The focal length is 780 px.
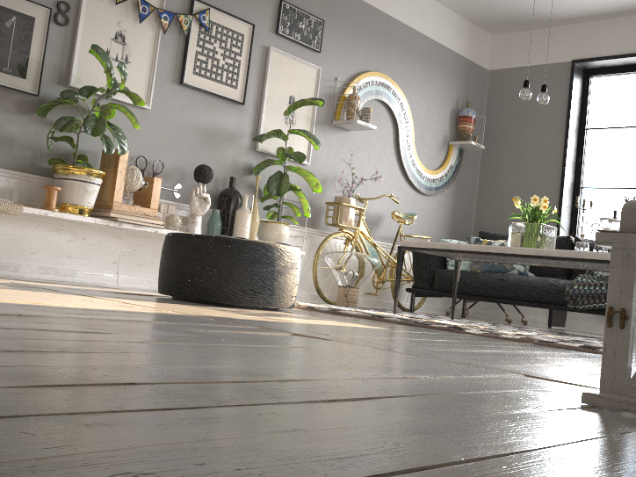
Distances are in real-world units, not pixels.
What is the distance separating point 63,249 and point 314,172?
2.26 m

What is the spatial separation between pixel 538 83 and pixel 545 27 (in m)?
0.57

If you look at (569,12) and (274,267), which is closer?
(274,267)

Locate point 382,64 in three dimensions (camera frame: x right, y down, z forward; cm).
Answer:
(58, -155, 688)

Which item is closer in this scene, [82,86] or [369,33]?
[82,86]

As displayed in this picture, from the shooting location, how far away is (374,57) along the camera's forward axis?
679 centimetres

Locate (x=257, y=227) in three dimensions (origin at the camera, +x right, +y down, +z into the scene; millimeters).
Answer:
(-426, -82, 5518)

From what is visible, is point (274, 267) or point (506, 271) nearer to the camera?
point (274, 267)

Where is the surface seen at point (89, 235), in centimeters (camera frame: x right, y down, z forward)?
(-141, -2, 482)

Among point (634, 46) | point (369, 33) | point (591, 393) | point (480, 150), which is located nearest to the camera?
point (591, 393)

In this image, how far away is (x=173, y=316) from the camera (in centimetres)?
260

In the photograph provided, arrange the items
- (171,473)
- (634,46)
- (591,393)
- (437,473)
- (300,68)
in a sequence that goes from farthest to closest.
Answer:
(634,46) > (300,68) > (591,393) > (437,473) > (171,473)

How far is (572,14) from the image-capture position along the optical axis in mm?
7362

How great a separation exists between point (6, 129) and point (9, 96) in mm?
190

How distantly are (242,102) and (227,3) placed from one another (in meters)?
0.70

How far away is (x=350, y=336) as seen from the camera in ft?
8.67

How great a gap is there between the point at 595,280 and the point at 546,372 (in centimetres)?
370

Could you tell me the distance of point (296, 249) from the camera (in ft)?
13.2

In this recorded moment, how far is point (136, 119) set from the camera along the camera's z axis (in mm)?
4582

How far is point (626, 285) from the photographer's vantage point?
1436 millimetres

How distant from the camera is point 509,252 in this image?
4.53 meters

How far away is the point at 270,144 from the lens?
231 inches

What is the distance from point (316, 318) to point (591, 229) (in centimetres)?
3809
